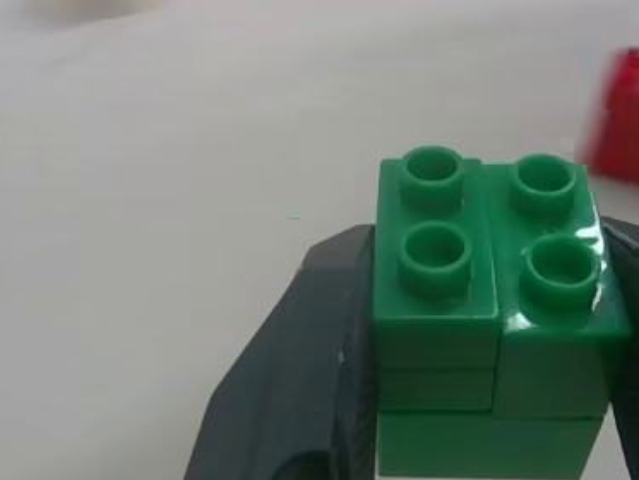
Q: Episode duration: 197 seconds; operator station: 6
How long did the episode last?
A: The episode lasted 197 seconds.
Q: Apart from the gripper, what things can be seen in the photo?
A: Green toy bricks, a blurry red object, a pale surface
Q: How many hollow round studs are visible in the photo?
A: Four studs
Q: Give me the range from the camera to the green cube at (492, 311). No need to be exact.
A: 7 centimeters
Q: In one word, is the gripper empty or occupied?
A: Occupied
